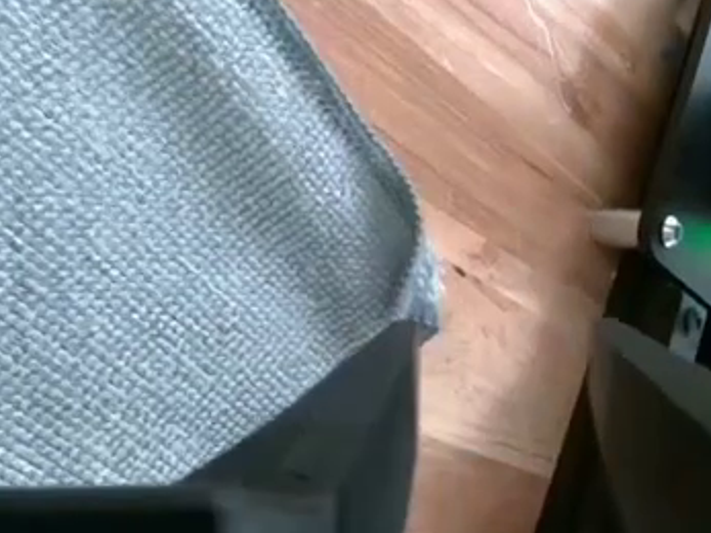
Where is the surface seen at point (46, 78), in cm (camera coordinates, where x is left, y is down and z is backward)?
(5.2, -3.2, -11.9)

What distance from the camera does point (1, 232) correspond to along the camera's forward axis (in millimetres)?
118

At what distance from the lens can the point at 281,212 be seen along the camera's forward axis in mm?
145

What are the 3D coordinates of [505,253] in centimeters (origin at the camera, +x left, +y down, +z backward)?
(-4.2, -0.4, -18.4)

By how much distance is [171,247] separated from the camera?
133 millimetres

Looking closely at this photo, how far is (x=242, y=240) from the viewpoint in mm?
141

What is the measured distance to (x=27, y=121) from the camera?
118mm

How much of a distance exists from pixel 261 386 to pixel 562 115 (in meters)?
0.118

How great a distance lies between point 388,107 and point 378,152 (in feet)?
0.039

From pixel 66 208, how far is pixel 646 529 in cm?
10.5

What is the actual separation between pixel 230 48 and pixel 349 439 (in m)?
0.095

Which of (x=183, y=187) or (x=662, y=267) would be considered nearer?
(x=183, y=187)

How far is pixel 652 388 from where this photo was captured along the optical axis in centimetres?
7.7

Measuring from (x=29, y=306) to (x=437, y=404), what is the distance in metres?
0.098

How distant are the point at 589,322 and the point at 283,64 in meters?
0.126

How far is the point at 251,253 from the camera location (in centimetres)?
14.2

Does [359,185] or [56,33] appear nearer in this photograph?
[56,33]

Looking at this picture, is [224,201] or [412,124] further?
[412,124]

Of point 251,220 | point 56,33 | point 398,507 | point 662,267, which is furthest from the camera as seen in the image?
point 662,267

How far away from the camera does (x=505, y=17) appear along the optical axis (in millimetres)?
177

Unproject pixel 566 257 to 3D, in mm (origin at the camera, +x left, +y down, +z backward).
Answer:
(-65, -3, -199)

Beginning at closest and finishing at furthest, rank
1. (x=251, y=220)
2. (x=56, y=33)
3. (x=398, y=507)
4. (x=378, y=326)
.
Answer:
(x=398, y=507), (x=56, y=33), (x=251, y=220), (x=378, y=326)

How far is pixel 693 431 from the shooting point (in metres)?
0.067
